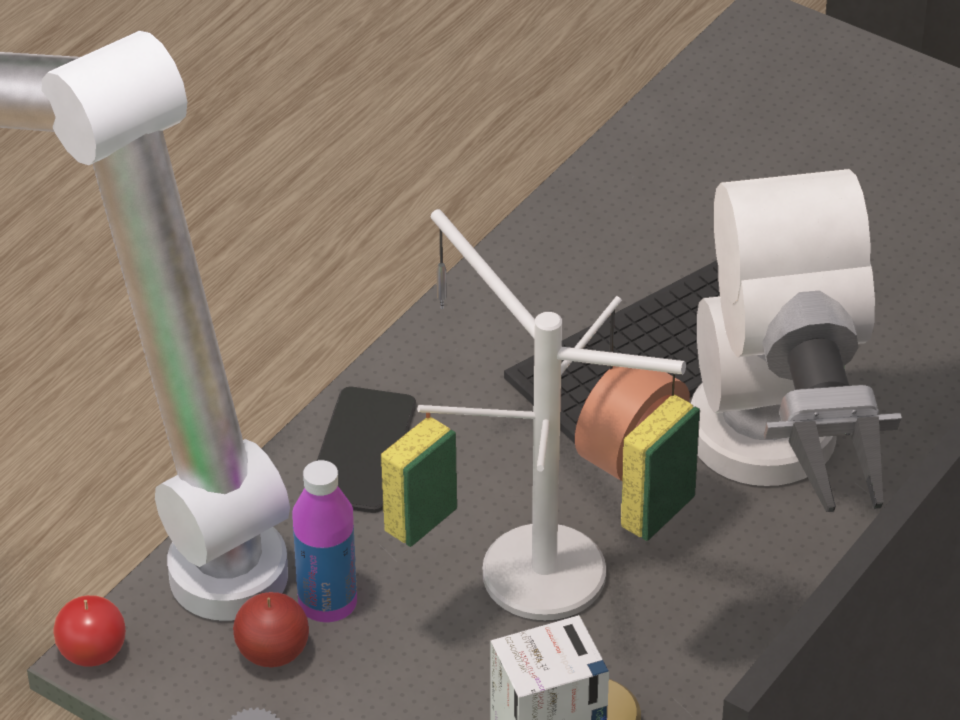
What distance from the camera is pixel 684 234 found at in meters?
3.140

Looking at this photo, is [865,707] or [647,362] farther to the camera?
[647,362]

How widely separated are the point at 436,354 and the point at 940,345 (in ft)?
1.633

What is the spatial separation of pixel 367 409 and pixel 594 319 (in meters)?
0.261

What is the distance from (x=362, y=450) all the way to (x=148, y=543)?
2.954 ft

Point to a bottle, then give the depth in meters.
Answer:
(324, 546), 2.689 meters

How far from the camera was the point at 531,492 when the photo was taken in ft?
9.432

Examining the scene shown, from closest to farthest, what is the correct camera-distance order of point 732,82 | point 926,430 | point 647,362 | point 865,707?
point 865,707
point 647,362
point 926,430
point 732,82

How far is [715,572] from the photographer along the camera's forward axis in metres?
2.800

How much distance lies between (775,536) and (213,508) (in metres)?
0.531

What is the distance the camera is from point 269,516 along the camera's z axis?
2712 millimetres

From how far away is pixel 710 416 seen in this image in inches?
114.08

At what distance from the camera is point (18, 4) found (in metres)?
4.533

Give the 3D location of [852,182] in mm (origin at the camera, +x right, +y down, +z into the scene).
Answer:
(326, -156, 2678)

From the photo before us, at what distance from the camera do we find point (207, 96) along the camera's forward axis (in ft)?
14.351

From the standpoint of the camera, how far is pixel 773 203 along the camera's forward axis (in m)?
2.658

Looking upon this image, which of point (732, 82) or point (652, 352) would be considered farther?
point (732, 82)

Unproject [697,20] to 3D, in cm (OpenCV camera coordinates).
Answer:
(32.0, -50.0, 449.9)
